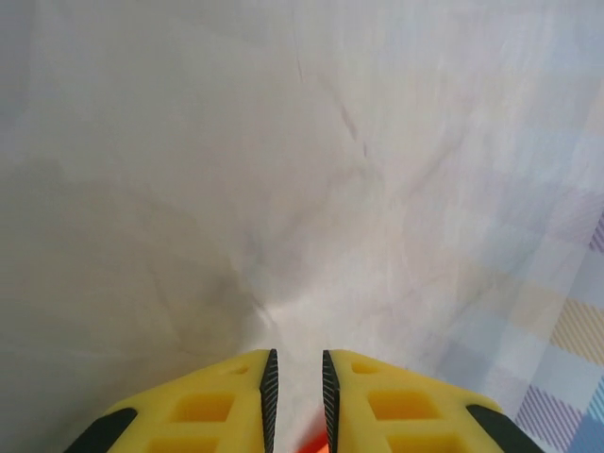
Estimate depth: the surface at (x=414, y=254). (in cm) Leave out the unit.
14.7
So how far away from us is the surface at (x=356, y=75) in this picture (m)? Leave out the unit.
0.092
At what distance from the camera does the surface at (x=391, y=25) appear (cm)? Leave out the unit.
9.5
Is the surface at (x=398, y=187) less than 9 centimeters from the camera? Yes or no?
No
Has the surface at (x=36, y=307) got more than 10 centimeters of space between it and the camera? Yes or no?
No
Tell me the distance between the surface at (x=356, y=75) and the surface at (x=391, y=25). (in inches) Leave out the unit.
0.7
